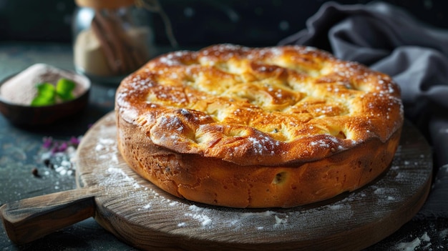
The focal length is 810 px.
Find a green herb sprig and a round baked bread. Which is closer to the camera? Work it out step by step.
Green herb sprig: at (54, 92), depth ≈ 78.8 cm
Round baked bread: at (257, 124), depth ≈ 64.2 cm
Compare the depths: 64.2 < 78.8
Answer: round baked bread
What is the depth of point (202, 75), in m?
0.724
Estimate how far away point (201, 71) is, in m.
0.729
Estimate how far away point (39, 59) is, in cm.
98.8
